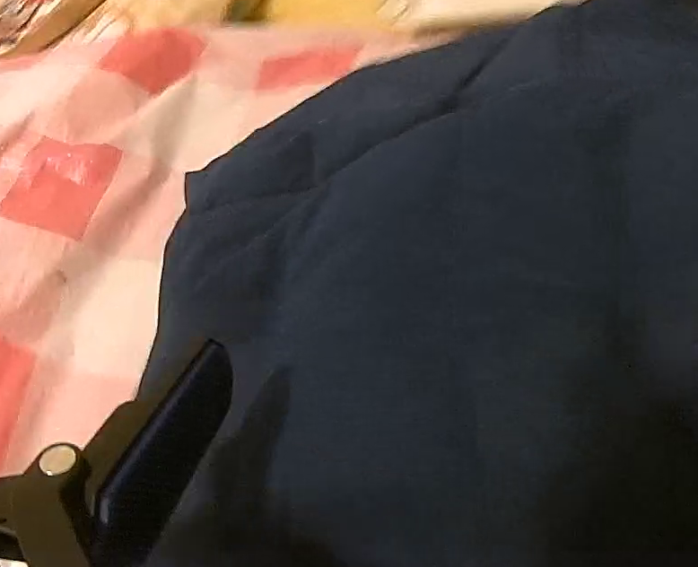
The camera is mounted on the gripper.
Between the spot at (x=475, y=176) and the spot at (x=36, y=193), which is further from where the shot was taken?

the spot at (x=36, y=193)

Can you tell how far the spot at (x=643, y=504) is from the camera?

9.0 cm

Is it the case that the spot at (x=358, y=23) is closer to the camera than the spot at (x=112, y=452)? (yes/no)

no

Depth of the spot at (x=81, y=204) from the viewer?

24.3 cm

I want to know how far the spot at (x=475, y=176) is from the spot at (x=112, y=452).

10.9 cm

Tell me the distance from the viewpoint to the spot at (x=396, y=370).

12.0 cm

